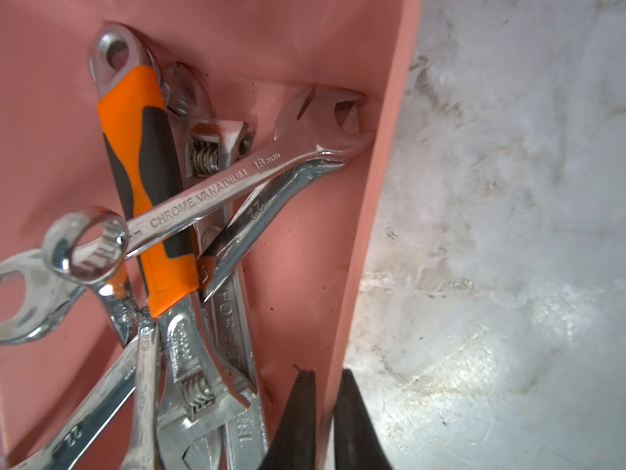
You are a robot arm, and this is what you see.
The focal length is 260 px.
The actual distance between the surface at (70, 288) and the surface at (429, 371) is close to 175 millimetres.
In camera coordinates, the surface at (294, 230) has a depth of 156 millimetres.
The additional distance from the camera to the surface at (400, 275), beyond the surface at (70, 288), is 44 millimetres.
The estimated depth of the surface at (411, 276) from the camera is 145 millimetres.
